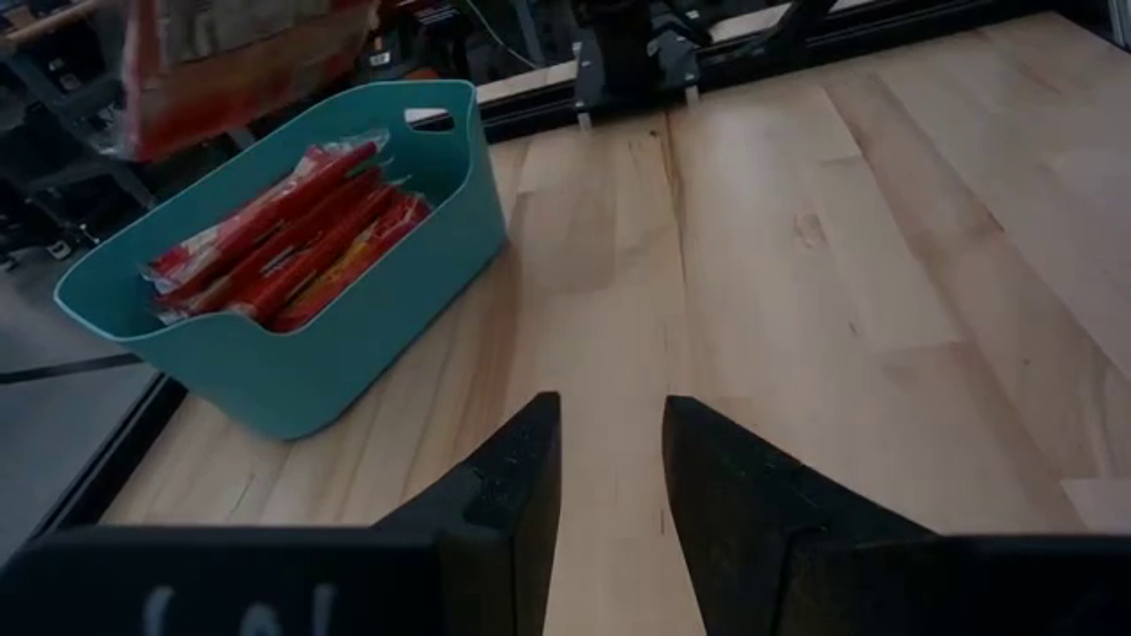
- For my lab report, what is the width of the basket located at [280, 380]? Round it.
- Approximately 24 centimetres
